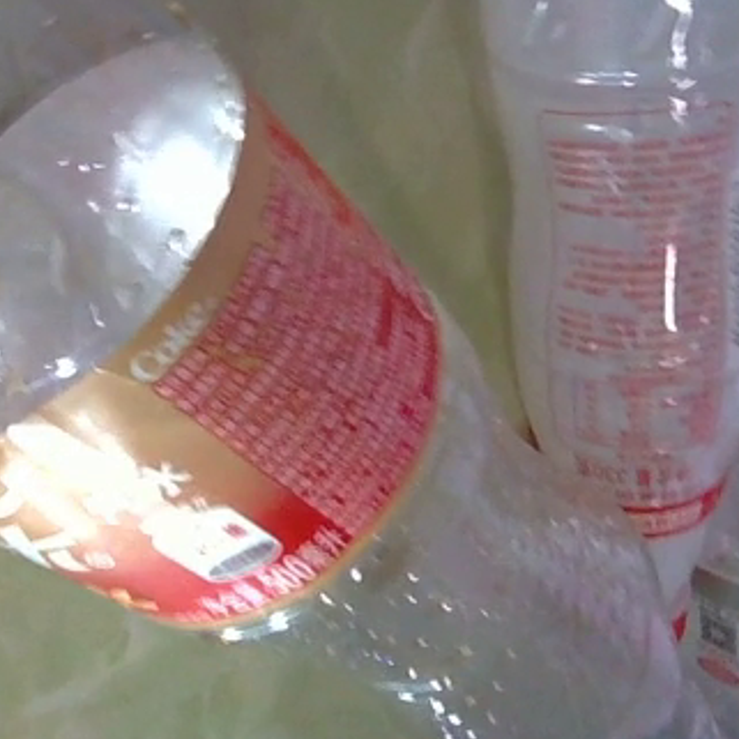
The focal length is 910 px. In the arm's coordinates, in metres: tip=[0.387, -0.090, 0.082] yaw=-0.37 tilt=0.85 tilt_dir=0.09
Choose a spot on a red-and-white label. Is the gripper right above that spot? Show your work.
Red-and-white label: at (215, 408)
Spot straight below the gripper: (282, 522)
Error right in the image ≈ -0.008 m
Error up in the image ≈ 0.015 m
Image right, in the arm's axes = (cos(yaw), sin(yaw)) = (cos(-0.37), sin(-0.37)) = (0.932, -0.362)
Image up, in the arm's axes = (-sin(yaw), cos(yaw)) = (0.362, 0.932)
Move = error right × image right + error up × image up = -0.008 × (0.932, -0.362) + 0.015 × (0.362, 0.932) = (-0.002, 0.017) m
New position = tip + move = (0.387, -0.090) + (-0.002, 0.017) = (0.385, -0.073) m
Length of the move = √((-0.002)² + 0.017²) = 0.017 m
Lined up (within 0.02 m)? 0.017 < 0.02, so yes
